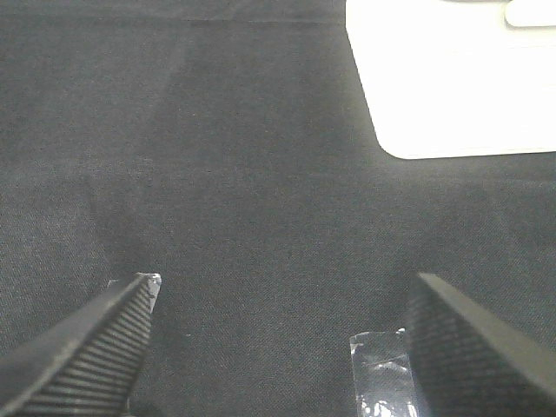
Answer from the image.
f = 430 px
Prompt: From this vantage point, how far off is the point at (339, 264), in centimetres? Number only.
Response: 40.1

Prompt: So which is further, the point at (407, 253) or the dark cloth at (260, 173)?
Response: dark cloth at (260, 173)

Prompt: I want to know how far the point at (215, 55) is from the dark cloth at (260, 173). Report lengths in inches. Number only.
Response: 9.0

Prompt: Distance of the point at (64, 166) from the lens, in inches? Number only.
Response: 18.9

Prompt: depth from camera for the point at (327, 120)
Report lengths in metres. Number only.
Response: 0.523

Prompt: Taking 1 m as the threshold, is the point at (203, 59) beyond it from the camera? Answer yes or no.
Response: no

